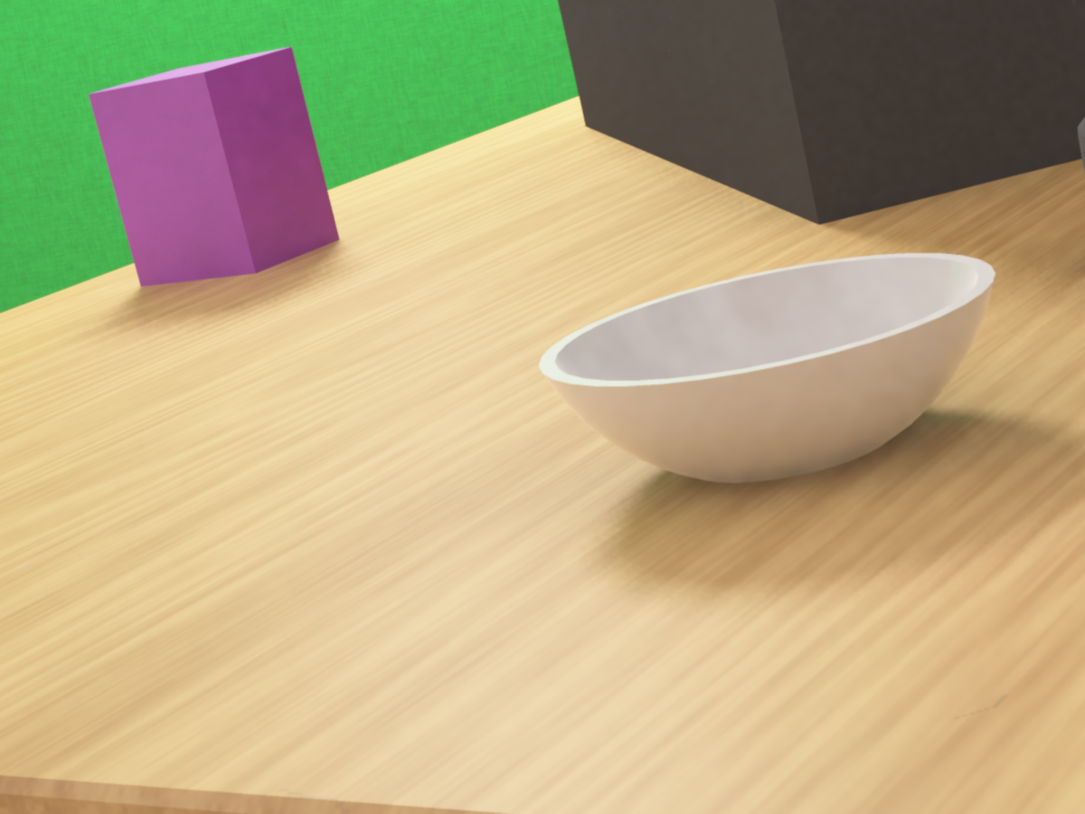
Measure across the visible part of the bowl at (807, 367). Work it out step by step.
True size ≈ 7.2 cm
Opposite edges: (578, 415), (976, 333)
Size in the image = √((976 − 578)² + (415 − 333)²) = 406 px
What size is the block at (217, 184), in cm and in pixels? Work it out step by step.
True size ≈ 7.6 cm
Opposite edges: (189, 67), (240, 274)
Size in the image = √((240 − 189)² + (274 − 67)²) = 213 px
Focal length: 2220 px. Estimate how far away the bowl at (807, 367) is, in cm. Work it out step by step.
Distance from the camera = focal length × true size / size in the image = 2220 × 7.2 / 406 = 39.4 cm
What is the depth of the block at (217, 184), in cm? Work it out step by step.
Distance from the camera = focal length × true size / size in the image = 2220 × 7.6 / 213 = 79.2 cm
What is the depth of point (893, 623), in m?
0.32
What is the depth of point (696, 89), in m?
0.76
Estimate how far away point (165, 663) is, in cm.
37.4
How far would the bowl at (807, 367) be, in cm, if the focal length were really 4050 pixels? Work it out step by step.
Distance from the camera = focal length × true size / size in the image = 4050 × 7.2 / 406 = 71.8 cm
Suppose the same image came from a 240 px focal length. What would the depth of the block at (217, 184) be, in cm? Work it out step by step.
Distance from the camera = focal length × true size / size in the image = 240 × 7.6 / 213 = 8.6 cm
